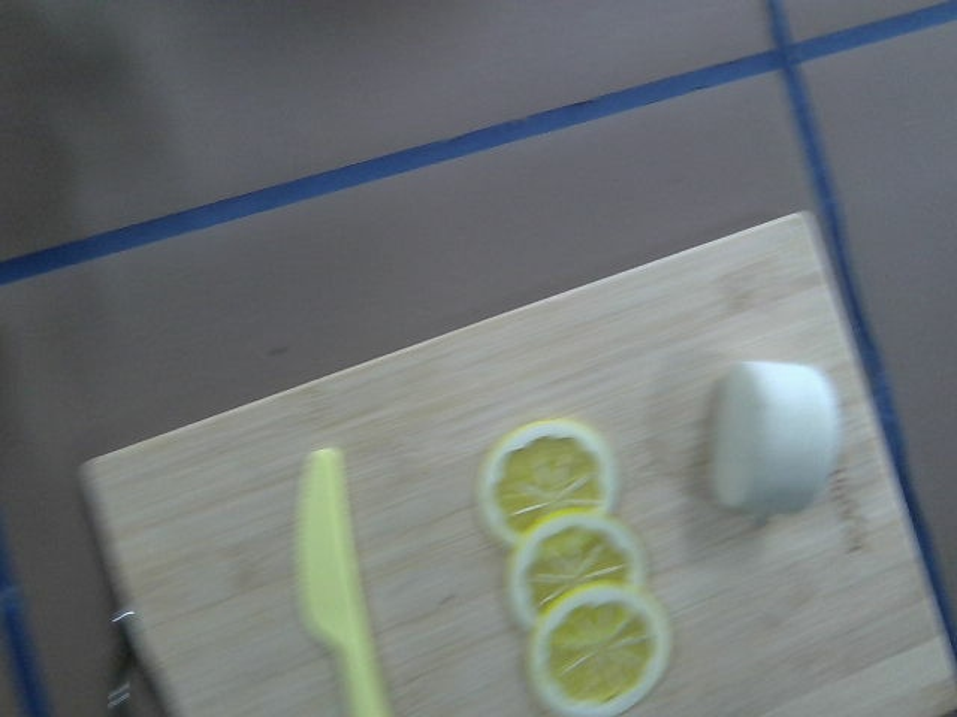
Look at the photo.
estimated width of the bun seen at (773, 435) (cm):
5
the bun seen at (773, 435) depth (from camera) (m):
0.27
